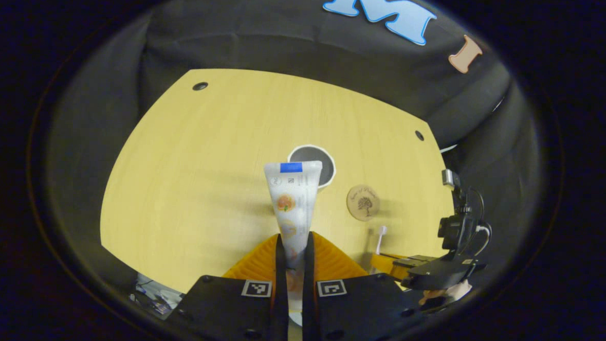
Distance of the cup from the lens? Answer in a sentence. Write null for anything that's not in the picture. -> Looking through the camera, the cup is about 30.7 cm away.
Camera-to-spot at pixel (x=244, y=250) range? Tell me briefly. -> The depth of the spot at pixel (x=244, y=250) is 27.5 cm.
Give a pixel on the toothpaste, and its distance along the optical axis in cm. Write null for anything that's not in the picture. -> (x=293, y=201), 10.8 cm
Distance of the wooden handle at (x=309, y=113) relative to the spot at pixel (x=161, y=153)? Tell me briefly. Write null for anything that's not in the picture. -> null
